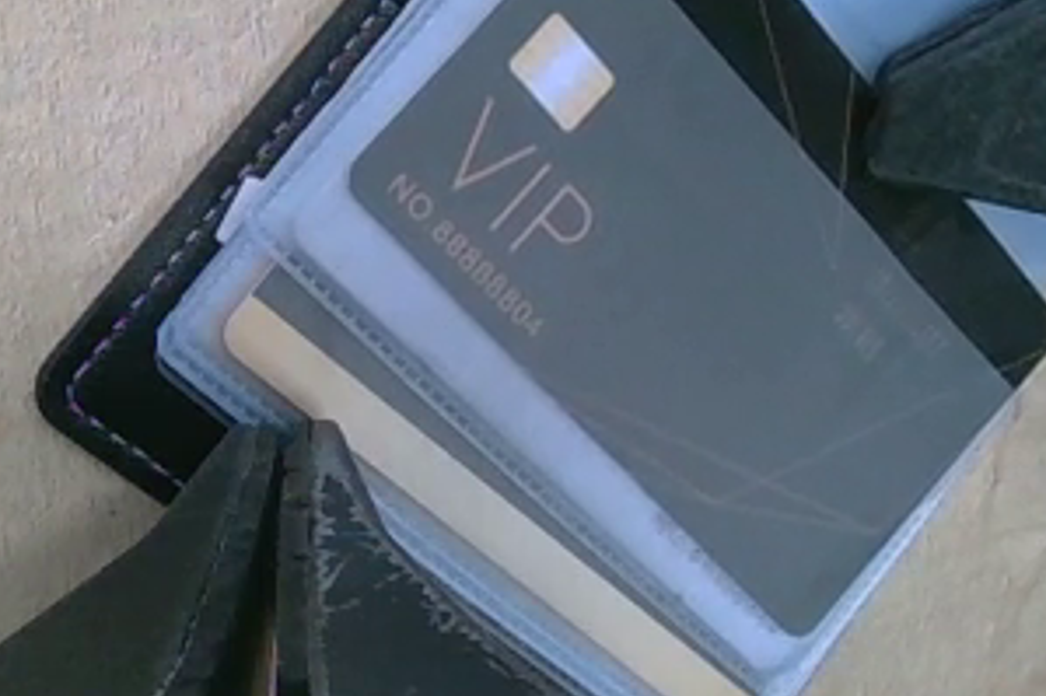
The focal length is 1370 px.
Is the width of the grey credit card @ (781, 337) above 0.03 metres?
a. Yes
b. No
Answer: a. Yes
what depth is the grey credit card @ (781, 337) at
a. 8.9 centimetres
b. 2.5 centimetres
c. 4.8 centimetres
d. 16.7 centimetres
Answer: d. 16.7 centimetres
